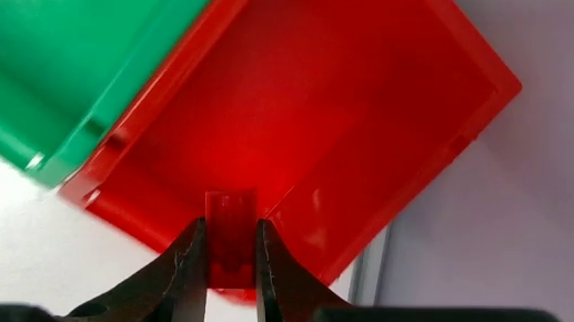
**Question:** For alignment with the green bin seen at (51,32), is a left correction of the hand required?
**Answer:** Yes

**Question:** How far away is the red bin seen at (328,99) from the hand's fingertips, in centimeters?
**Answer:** 13 cm away.

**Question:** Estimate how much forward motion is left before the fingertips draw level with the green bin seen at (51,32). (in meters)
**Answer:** That'd be 0.11 m.

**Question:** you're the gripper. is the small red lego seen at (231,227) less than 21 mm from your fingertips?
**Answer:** Yes

